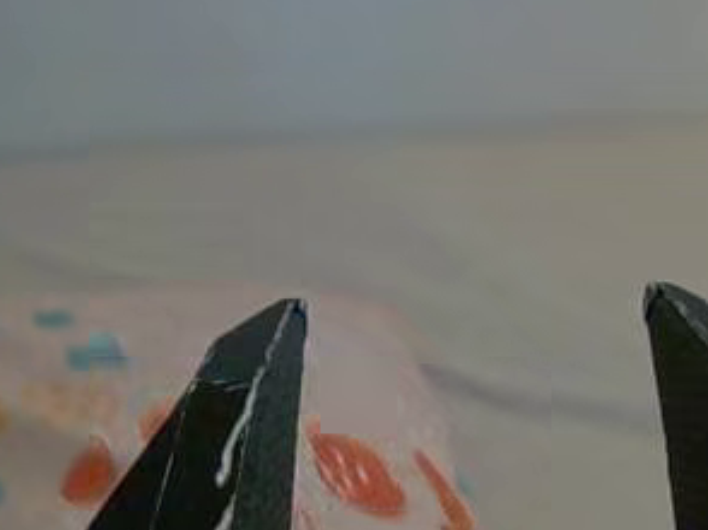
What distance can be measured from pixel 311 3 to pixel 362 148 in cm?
13.7

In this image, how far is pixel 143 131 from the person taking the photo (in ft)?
2.829

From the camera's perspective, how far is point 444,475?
16.47 inches

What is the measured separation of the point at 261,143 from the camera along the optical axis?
34.93 inches

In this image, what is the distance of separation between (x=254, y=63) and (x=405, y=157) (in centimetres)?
15.7

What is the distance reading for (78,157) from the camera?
2.797ft

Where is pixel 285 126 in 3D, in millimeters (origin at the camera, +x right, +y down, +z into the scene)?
(-63, -126, 889)

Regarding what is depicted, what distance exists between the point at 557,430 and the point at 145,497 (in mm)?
541

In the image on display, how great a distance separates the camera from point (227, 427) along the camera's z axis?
0.090 m

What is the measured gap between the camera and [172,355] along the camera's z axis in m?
0.411

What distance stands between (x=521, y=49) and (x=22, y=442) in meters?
0.674

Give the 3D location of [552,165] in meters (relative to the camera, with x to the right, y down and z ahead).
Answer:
(0.178, -0.090, 0.880)

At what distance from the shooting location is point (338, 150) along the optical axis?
0.881 meters

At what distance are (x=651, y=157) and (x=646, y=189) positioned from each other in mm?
67

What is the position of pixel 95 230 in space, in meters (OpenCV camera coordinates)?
(-0.197, -0.028, 0.765)

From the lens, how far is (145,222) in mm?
775

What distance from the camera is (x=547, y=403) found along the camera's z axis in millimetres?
622
